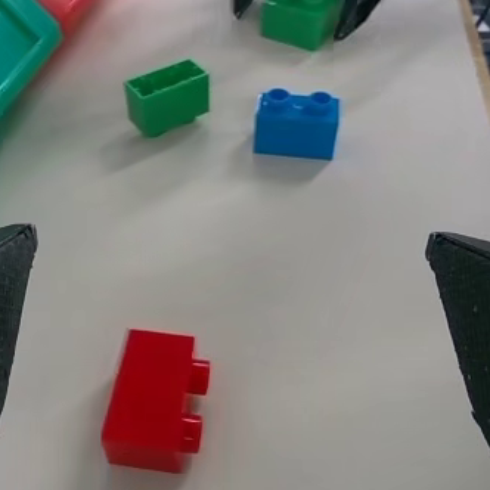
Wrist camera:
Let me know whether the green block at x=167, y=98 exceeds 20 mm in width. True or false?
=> true
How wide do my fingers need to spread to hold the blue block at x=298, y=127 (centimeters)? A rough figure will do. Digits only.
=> 3
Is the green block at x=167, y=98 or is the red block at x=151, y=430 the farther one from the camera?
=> green block
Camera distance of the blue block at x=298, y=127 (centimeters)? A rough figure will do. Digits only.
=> 23
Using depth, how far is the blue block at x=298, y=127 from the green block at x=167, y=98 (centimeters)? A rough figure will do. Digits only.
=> 6
